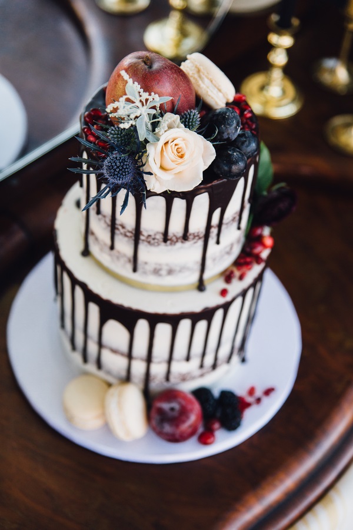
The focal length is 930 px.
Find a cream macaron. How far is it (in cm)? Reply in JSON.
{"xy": [85, 401], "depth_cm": 76.1}
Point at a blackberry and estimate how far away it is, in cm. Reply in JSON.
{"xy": [229, 410], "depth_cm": 77.5}
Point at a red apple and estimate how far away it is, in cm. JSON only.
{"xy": [152, 79], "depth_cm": 63.7}
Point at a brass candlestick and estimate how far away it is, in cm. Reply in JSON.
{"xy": [274, 80], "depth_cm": 103.4}
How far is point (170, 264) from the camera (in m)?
0.701
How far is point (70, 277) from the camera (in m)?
0.739
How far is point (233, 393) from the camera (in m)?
0.788
